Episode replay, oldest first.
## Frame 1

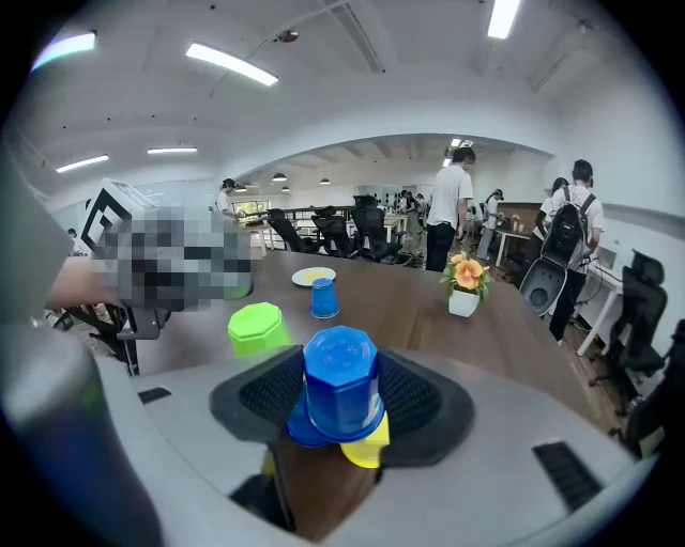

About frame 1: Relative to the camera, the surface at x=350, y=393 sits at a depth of 4 inches.
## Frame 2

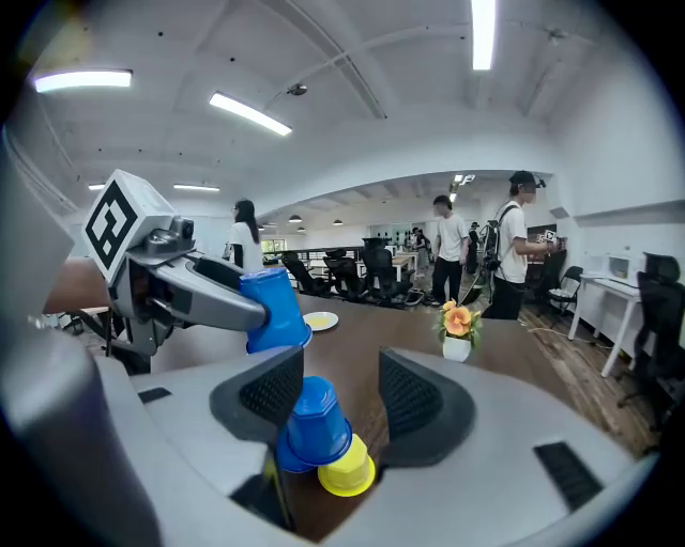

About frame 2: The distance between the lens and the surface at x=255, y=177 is 162 inches.
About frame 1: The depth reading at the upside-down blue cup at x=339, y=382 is 4 inches.
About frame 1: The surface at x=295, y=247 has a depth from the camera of 89 inches.
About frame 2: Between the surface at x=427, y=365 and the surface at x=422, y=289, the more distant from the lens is the surface at x=422, y=289.
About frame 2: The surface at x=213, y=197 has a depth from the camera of 163 inches.
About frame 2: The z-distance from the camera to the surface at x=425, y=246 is 168 inches.
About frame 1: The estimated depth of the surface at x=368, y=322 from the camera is 14 inches.
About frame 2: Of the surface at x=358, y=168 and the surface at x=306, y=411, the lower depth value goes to the surface at x=306, y=411.
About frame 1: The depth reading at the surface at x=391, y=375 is 3 inches.
